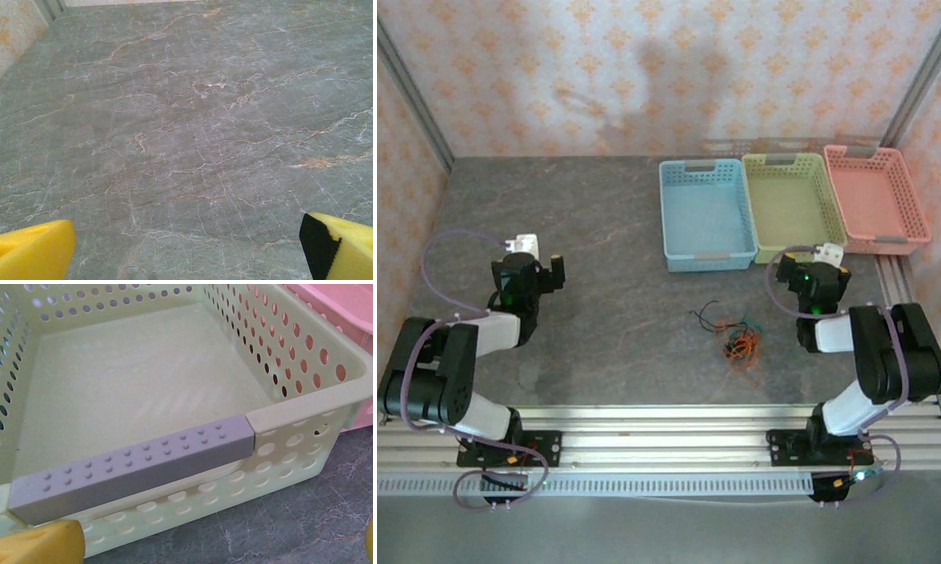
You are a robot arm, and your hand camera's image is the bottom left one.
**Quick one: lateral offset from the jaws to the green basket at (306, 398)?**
3.2 centimetres right

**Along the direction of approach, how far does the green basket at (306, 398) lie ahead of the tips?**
3.3 centimetres

